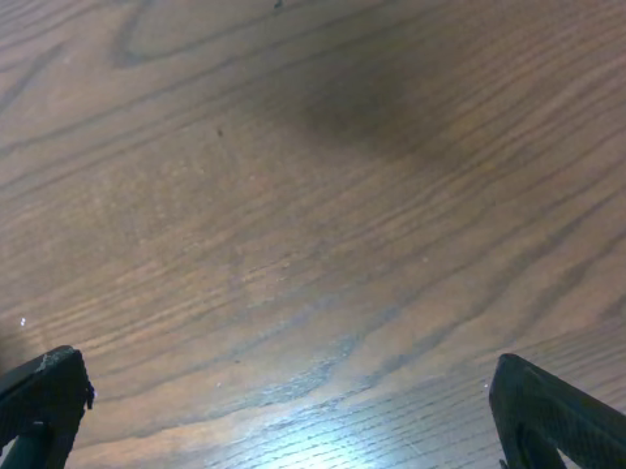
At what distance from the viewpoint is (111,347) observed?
0.260 meters

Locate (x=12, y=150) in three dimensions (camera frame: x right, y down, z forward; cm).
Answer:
(-21.0, -5.9, 27.9)

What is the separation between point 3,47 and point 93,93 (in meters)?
0.085

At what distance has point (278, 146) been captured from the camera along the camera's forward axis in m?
0.253

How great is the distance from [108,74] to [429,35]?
0.205 meters

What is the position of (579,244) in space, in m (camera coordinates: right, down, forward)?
(0.138, 0.005, 0.228)

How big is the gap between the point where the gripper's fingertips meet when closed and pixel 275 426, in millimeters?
168

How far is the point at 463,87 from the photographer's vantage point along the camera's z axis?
24.1 cm

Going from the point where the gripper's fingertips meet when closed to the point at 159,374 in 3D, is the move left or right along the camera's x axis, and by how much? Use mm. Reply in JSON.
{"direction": "left", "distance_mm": 88}

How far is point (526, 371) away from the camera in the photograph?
0.084 metres

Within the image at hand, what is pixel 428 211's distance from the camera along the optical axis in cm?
23.9

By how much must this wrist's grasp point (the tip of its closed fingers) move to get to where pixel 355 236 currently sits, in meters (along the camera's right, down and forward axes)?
(0.031, -0.033, 0.149)

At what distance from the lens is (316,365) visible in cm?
24.2

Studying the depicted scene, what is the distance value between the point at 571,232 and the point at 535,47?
0.335ft

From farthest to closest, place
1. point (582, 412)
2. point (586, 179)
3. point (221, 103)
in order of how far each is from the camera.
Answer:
point (221, 103) > point (586, 179) > point (582, 412)

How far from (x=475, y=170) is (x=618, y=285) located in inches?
3.60

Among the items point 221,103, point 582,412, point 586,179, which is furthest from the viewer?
point 221,103

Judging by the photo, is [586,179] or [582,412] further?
[586,179]

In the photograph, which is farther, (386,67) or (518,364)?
(386,67)

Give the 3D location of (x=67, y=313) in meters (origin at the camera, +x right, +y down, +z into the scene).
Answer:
(-0.161, 0.052, 0.265)

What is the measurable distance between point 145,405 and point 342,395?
0.400 ft

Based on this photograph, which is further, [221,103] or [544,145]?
[221,103]

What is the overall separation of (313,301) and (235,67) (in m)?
0.152

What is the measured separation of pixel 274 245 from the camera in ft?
0.820

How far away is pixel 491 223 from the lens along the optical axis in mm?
235

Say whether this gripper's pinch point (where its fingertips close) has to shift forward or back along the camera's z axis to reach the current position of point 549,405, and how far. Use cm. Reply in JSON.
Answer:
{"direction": "back", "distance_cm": 1.9}

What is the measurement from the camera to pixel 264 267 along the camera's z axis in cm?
25.0
